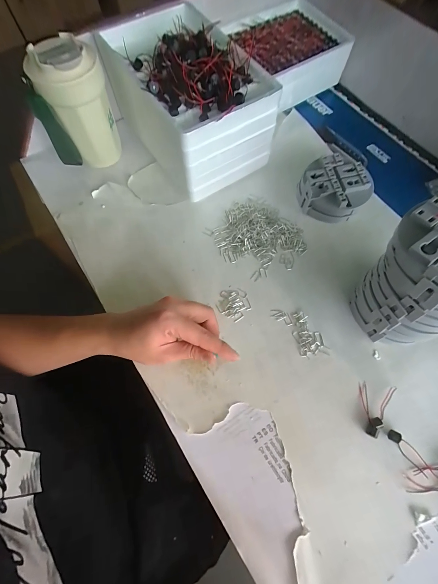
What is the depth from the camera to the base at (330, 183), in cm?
43.2
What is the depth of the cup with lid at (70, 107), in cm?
39.2
